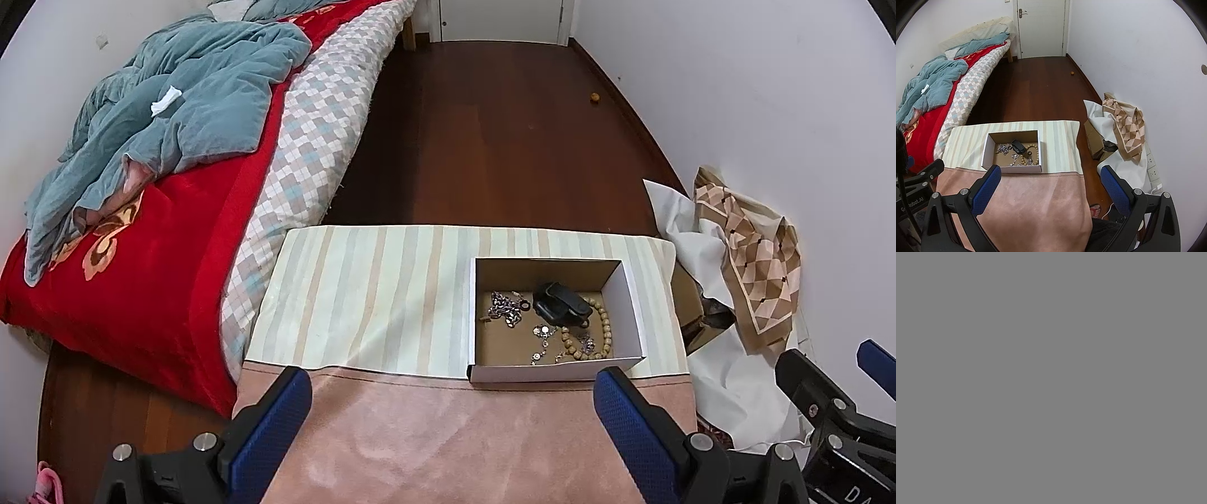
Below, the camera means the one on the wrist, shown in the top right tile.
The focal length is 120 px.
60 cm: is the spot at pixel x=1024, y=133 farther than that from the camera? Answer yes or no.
no
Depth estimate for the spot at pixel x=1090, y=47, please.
108.4 cm
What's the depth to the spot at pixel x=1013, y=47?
172.7 cm
